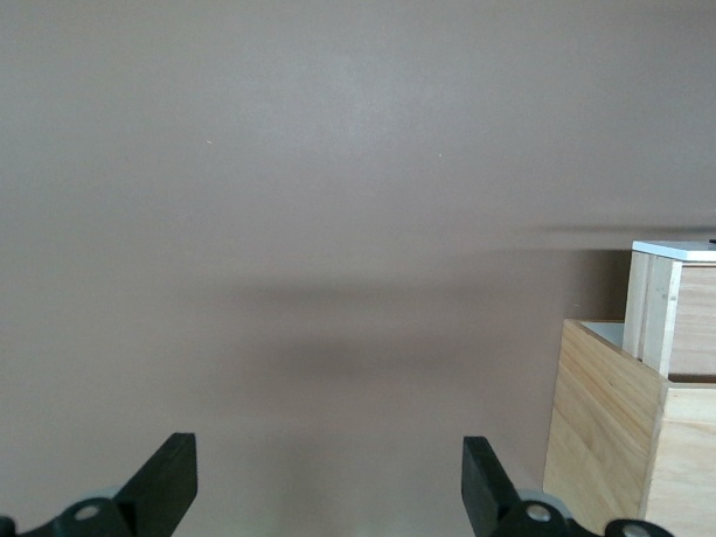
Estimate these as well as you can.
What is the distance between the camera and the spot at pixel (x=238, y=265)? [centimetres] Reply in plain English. The distance from the camera to the spot at pixel (x=238, y=265) is 57 centimetres.
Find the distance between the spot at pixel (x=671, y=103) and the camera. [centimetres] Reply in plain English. From where the picture was taken, the spot at pixel (x=671, y=103) is about 54 centimetres away.
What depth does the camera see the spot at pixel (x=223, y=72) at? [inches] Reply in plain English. The spot at pixel (x=223, y=72) has a depth from the camera of 21 inches.
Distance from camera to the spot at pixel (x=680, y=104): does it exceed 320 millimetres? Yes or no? Yes
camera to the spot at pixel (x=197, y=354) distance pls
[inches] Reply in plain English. The depth of the spot at pixel (x=197, y=354) is 23 inches.
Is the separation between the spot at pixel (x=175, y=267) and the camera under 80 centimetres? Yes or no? Yes
